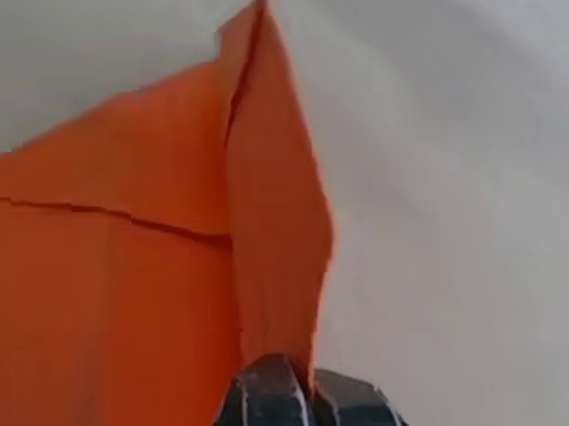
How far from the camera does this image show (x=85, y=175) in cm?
16.6

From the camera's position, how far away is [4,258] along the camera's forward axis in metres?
0.15

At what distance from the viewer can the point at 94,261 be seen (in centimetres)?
15.7

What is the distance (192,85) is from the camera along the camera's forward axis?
0.19 m

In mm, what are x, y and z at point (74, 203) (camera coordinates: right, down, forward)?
(-46, -2, 161)

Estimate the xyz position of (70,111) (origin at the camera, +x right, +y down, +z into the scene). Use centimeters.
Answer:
(-5.0, -2.3, 17.3)

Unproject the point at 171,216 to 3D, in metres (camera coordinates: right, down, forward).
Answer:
(-0.025, 0.001, 0.164)

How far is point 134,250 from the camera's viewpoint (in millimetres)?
160

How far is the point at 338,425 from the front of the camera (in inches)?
2.80

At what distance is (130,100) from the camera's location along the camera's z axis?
183 millimetres

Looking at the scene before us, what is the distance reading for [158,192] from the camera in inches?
6.56

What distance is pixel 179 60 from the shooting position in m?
0.20
